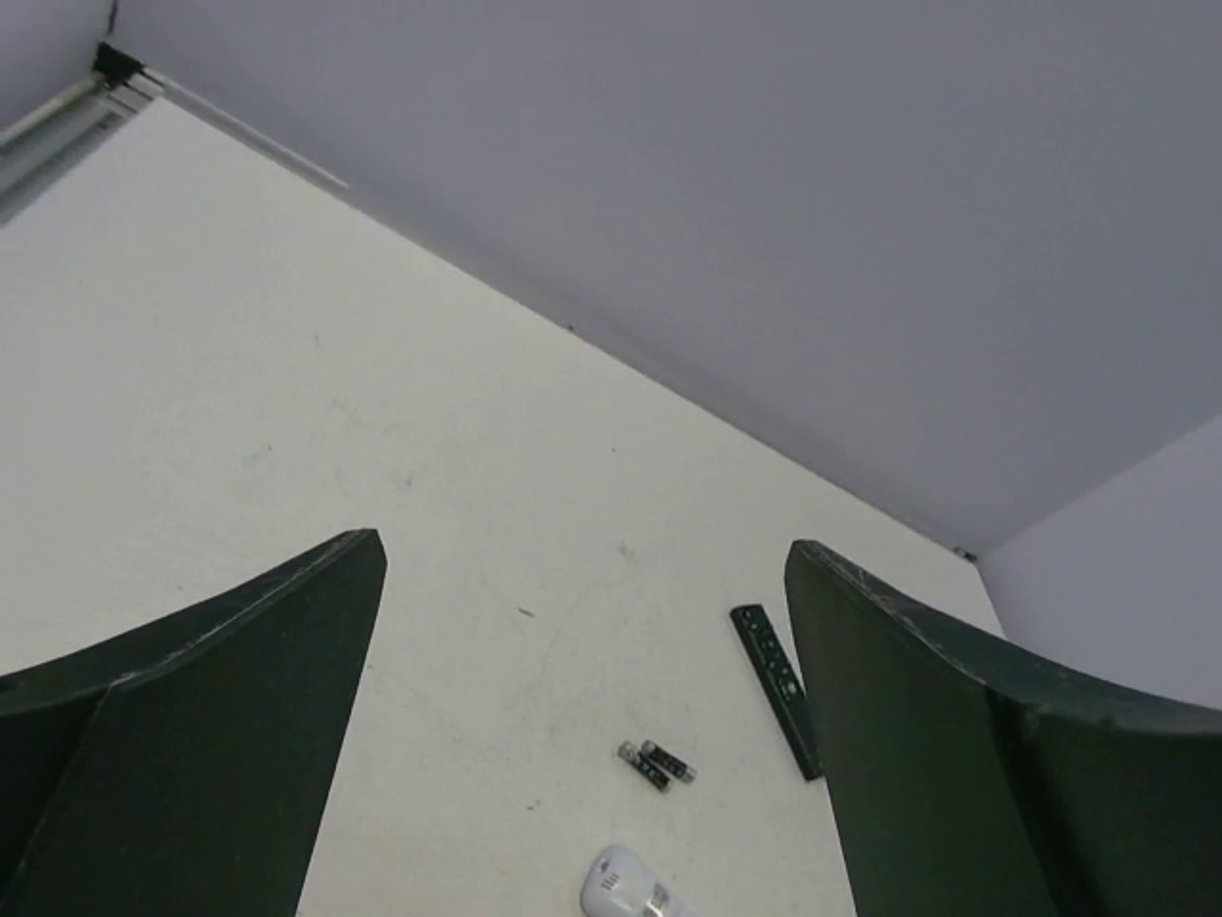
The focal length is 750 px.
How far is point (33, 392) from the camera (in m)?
0.410
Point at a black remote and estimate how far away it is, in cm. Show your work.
Pixel: (753, 625)
Edge pixels: (745, 606), (822, 774)
Span in the image = sqrt((822 - 745)^2 + (774 - 606)^2) = 185 px
Actual span ≈ 14.7 cm
Distance from the camera = focal length * actual span / span in the image = 750 * 14.7 / 185 = 59.6 cm
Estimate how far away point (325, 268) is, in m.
0.613
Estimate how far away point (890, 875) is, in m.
0.095
